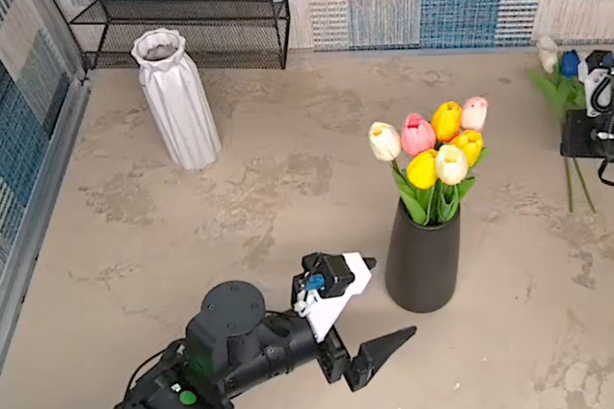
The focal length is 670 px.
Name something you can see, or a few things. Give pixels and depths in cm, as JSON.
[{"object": "yellow orange tulip", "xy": [446, 116], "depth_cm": 72.2}, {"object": "black cylindrical vase", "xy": [430, 254], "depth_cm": 88.6}, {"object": "white ribbed ceramic vase", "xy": [201, 144], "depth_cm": 104.3}]
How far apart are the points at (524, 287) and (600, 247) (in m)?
0.136
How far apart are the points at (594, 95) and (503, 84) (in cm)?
29.4
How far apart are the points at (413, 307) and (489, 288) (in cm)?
11.3
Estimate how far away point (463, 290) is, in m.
0.949
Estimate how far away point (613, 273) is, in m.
0.962
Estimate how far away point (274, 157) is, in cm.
109.3
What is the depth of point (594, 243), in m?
0.994
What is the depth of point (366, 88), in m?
1.188
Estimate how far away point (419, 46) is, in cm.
127.4
